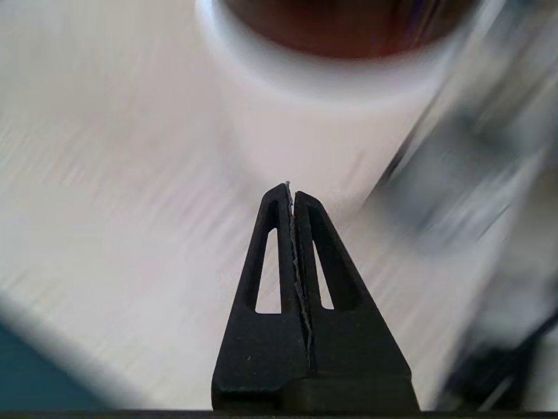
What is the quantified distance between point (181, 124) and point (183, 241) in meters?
0.159

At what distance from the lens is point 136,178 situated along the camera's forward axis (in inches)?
18.54

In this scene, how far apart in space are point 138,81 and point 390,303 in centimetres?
43.8

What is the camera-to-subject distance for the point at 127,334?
16.22 inches

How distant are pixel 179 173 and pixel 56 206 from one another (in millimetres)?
162

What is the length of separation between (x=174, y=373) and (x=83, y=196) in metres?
0.243

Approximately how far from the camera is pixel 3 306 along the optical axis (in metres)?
0.421

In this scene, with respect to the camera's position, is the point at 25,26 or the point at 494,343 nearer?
the point at 494,343

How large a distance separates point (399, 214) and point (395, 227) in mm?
31

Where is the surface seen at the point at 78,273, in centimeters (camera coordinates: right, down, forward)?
(-23.9, 7.6, 43.3)

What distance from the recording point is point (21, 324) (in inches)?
16.31

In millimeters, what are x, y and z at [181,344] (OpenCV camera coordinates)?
(-108, 149, 409)

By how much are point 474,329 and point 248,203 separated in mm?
287

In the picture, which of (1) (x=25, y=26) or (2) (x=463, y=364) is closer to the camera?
(2) (x=463, y=364)

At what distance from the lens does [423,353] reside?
0.409 meters

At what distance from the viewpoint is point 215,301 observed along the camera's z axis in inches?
16.69

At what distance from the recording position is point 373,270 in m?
0.435

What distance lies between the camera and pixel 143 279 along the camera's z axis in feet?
1.415

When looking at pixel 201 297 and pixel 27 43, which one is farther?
pixel 27 43

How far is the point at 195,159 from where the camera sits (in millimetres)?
479

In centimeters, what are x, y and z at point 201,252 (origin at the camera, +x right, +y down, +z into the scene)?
(-9.2, 5.1, 44.1)
